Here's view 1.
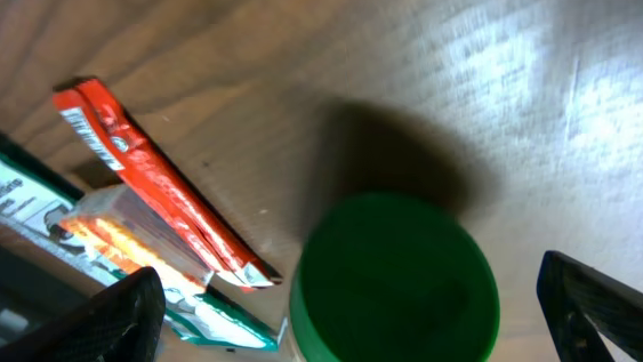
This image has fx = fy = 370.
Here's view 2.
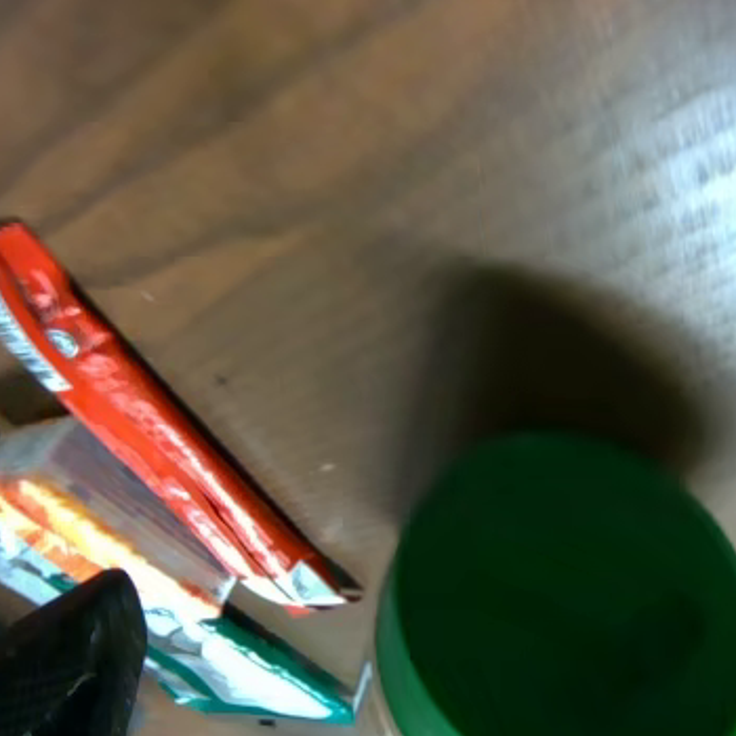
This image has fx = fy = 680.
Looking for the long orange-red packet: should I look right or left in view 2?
Left

